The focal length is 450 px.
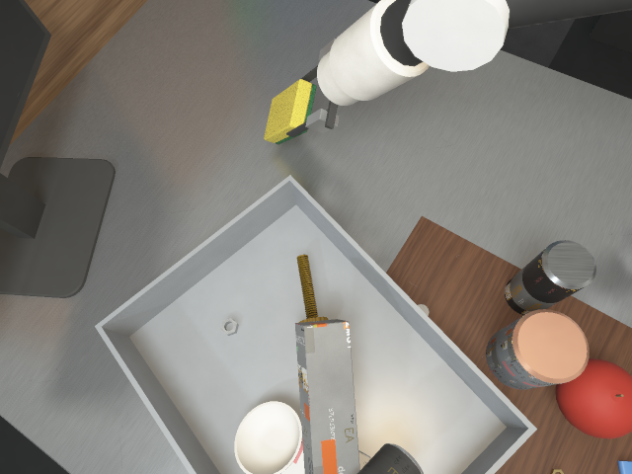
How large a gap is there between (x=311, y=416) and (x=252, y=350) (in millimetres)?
158

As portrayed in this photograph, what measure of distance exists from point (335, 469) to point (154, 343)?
289 mm

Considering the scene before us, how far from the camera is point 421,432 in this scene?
533 millimetres

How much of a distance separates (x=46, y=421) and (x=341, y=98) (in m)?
0.536

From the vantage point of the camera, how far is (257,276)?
0.620 m

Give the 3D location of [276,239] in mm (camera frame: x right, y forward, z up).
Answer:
(-56, 638, -3)

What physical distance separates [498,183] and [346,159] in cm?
22.1

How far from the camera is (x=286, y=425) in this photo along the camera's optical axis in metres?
0.529

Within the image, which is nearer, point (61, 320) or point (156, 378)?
point (156, 378)

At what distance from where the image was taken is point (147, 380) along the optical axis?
54.2cm

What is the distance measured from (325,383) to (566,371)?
23.7 cm

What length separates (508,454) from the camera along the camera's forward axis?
1.489 feet

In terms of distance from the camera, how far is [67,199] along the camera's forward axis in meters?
0.681

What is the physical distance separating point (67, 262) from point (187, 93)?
0.325 meters

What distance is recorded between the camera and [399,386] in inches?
21.78

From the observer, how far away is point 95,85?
0.773 meters

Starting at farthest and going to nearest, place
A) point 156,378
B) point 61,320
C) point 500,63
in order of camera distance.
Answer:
1. point 500,63
2. point 61,320
3. point 156,378

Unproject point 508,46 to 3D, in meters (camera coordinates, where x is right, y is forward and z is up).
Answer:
(0.729, 1.723, 0.721)

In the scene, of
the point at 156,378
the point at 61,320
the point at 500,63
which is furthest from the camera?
the point at 500,63

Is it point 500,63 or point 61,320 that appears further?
point 500,63

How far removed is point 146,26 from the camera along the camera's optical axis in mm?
816

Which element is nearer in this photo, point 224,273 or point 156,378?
point 156,378

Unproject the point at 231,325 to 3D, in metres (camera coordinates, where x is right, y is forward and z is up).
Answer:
(-0.111, 0.597, -0.116)
